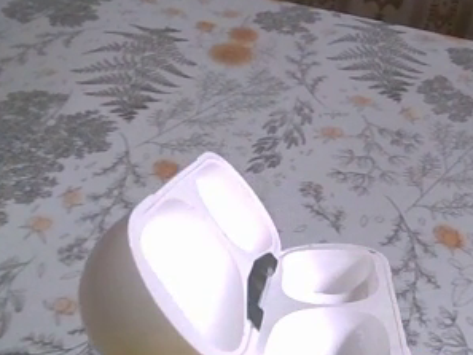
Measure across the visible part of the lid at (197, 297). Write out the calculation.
True size ~ 2.0 cm
Endpoints: (130, 215), (244, 354)
Size in the image = sqrt((244 - 130)**2 + (354 - 215)**2) = 180 px
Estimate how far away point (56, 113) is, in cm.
47.8
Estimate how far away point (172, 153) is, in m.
0.457
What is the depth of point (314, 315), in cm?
8.2
